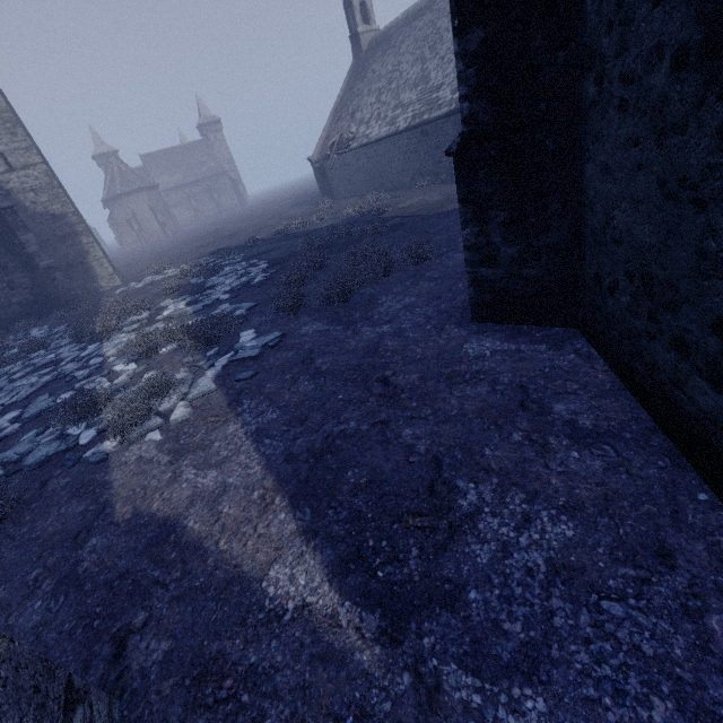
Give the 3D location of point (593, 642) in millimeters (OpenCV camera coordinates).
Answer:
(1215, 1469, 1892)

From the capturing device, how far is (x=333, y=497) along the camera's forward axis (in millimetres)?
3199

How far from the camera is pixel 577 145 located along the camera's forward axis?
3.37 meters

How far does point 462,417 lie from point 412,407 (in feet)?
1.88

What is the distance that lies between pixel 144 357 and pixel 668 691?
29.8 ft

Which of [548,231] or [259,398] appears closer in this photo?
[548,231]

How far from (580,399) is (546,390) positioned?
0.31m

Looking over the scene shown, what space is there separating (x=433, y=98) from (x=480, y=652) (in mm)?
21547

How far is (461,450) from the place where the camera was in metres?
3.24

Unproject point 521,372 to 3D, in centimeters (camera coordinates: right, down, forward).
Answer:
(173, 12, 392)

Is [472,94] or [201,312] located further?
[201,312]

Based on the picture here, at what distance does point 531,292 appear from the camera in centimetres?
441

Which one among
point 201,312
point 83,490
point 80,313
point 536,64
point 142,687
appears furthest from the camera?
point 80,313

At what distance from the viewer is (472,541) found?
8.26 ft

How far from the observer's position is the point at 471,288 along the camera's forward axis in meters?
4.89

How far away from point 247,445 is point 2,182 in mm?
23116

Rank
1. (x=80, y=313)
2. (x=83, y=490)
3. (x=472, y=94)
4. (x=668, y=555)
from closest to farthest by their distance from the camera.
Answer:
(x=668, y=555)
(x=472, y=94)
(x=83, y=490)
(x=80, y=313)

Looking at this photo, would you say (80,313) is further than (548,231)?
Yes

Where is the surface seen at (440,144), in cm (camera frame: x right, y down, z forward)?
(389, -1076, 1789)

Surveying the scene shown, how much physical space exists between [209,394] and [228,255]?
44.1 ft

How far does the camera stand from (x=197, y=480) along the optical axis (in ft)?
12.9

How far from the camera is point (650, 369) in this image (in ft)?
9.29

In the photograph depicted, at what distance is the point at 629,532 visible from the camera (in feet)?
7.48
